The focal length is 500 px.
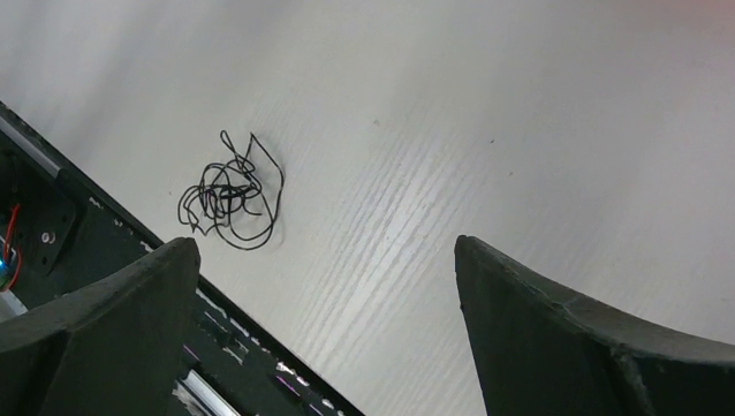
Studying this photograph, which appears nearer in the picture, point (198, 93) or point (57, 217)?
point (198, 93)

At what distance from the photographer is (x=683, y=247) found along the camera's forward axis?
0.245 metres

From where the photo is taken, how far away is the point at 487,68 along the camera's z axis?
28.4cm

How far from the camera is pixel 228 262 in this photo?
336mm

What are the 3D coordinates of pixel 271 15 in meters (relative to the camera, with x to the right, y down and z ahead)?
(-0.068, -0.135, 0.340)

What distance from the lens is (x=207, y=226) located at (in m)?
0.346

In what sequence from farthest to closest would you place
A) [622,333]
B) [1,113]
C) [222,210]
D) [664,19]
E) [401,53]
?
1. [1,113]
2. [222,210]
3. [401,53]
4. [664,19]
5. [622,333]

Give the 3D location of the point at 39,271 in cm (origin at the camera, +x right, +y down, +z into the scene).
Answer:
(-27.2, 5.3, 39.3)

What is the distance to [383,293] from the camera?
11.65 inches

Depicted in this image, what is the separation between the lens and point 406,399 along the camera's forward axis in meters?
0.286

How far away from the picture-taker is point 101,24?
15.84 inches

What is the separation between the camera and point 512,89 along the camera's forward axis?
27.9 centimetres

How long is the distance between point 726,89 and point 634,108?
0.038 metres

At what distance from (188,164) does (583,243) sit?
263 millimetres

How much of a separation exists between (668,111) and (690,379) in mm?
235

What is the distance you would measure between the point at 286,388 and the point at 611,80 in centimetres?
25.6

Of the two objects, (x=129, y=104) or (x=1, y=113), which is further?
(x=1, y=113)

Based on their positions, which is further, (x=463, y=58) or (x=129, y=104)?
(x=129, y=104)

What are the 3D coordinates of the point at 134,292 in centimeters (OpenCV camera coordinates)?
(-4.7, 1.7, 9.8)

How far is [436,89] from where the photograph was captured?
11.56 inches

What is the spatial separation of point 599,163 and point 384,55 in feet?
0.449

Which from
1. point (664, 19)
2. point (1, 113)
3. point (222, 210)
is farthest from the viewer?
point (1, 113)

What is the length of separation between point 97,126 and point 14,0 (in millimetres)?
189
